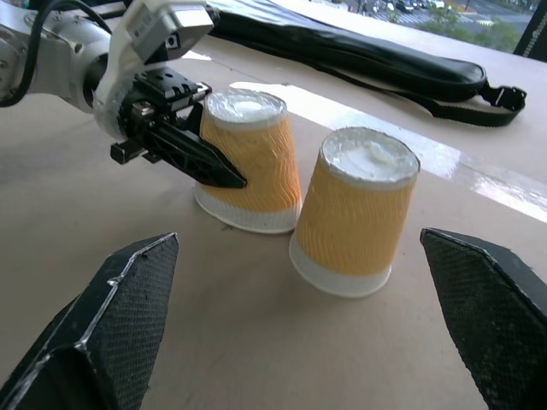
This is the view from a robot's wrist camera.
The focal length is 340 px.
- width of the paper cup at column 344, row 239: 5.5 cm.
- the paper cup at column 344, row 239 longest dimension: 9.9 cm.
